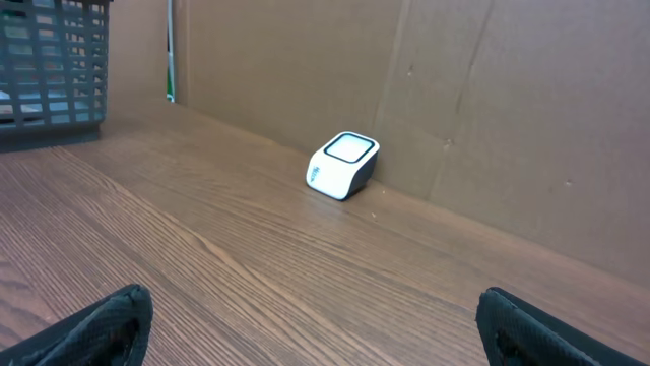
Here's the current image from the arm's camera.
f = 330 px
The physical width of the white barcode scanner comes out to 11 centimetres.
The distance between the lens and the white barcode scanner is 57 centimetres.
